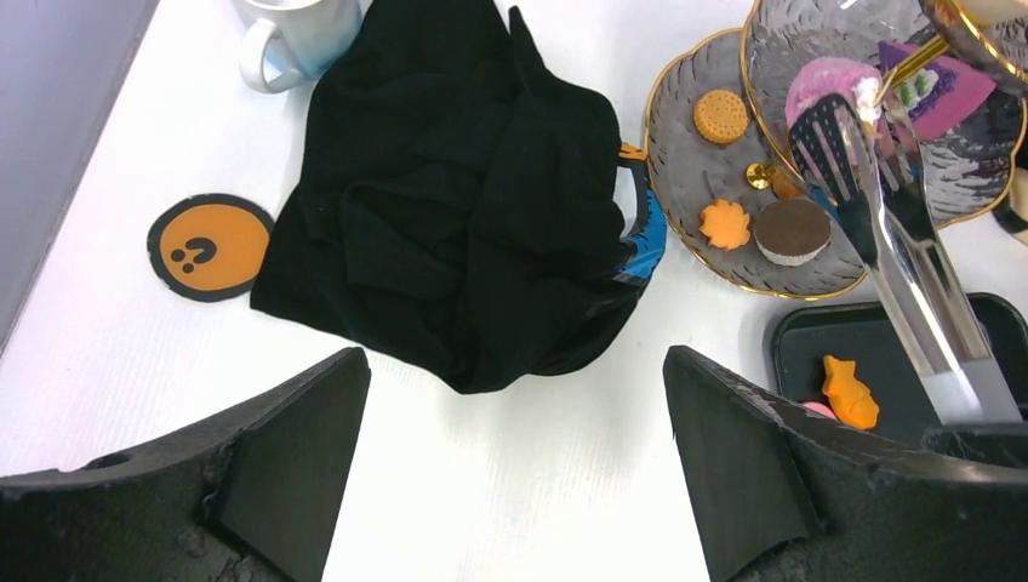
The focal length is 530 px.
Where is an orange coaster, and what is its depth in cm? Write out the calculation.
Position in the image: (209, 237)
Opposite edges: (152, 227), (261, 263)
Apparent span = √((261 − 152)² + (263 − 227)²) = 115 px
Actual span ≈ 8.3 cm
Depth = focal length × actual span / apparent span = 530 × 8.3 / 115 = 38.3 cm
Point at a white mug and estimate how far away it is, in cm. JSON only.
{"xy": [301, 33], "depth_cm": 35.9}
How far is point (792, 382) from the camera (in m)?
0.429
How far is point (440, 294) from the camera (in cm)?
35.5
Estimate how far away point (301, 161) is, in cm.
40.6
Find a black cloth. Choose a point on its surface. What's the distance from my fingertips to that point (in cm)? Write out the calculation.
Where the fingertips would meet: pixel (515, 358), depth ≈ 14.9 cm
Black cloth: pixel (447, 254), depth ≈ 36.1 cm
Ahead = object depth − fingertip depth = 36.1 − 14.9 = 21.2 cm
Right of the fingertips ≈ -4.9 cm
Down from the fingertips ≈ -4.5 cm
Straight-line distance = √(ahead² + right² + down²) = √(21.2² + (-4.9)² + (-4.5)²) = 22.2 cm
